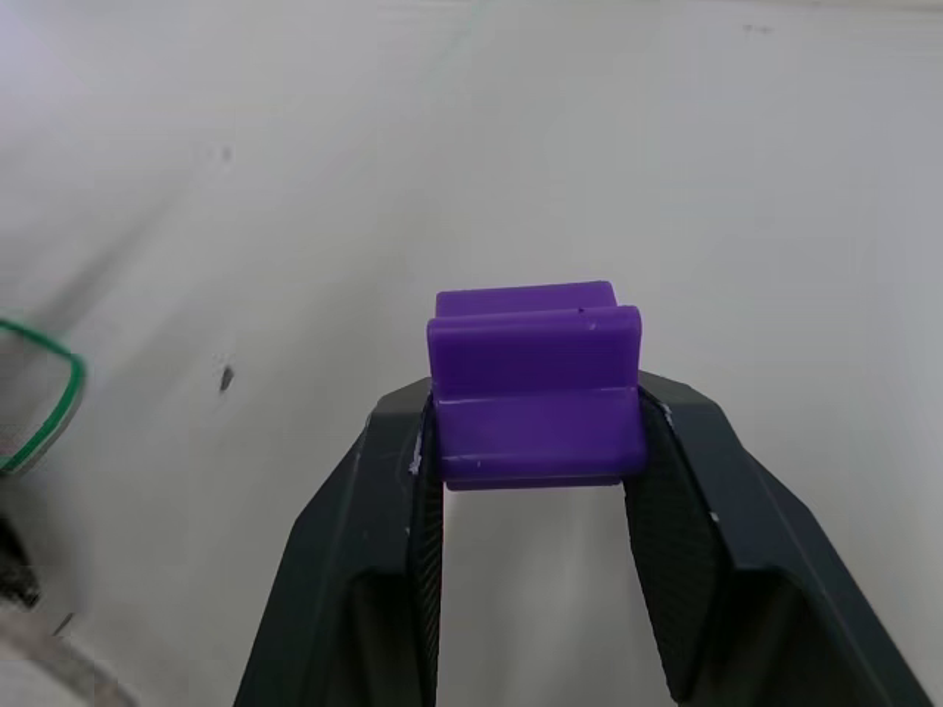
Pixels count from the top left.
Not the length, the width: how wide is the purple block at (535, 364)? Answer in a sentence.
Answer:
The width across the purple block at (535, 364) works out to 29 millimeters.
